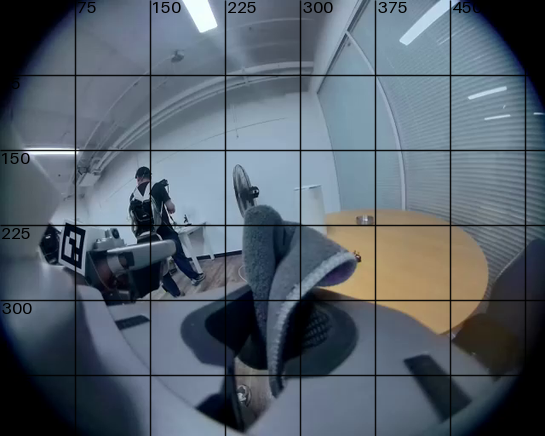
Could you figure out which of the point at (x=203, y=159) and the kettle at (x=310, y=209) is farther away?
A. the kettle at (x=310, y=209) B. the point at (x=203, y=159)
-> B
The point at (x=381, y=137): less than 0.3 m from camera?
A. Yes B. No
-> B
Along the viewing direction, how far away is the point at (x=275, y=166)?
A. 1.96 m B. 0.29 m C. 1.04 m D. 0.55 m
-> A
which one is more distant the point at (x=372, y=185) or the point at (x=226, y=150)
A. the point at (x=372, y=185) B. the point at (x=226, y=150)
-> B
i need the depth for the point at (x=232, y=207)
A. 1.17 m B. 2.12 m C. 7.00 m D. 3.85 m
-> B
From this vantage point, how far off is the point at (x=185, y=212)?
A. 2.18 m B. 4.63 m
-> A
